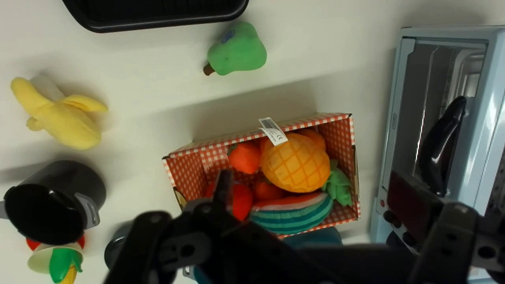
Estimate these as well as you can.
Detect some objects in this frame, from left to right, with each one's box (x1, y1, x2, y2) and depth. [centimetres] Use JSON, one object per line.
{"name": "black pot", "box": [0, 161, 106, 245], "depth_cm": 49.5}
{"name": "yellow banana plush toy", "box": [11, 76, 108, 150], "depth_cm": 40.2}
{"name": "beige cup", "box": [28, 242, 83, 274], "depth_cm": 48.6}
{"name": "corn plush toy", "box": [49, 248, 82, 284], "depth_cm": 49.6}
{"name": "red checkered box", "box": [163, 113, 361, 232], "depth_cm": 45.6}
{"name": "green pear plush toy", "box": [204, 22, 267, 76], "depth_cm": 39.0}
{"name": "watermelon plush toy", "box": [250, 192, 333, 234], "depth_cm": 42.4}
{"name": "pineapple plush toy", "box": [261, 133, 330, 193], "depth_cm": 37.4}
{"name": "light blue toaster oven", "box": [370, 26, 505, 253], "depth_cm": 32.0}

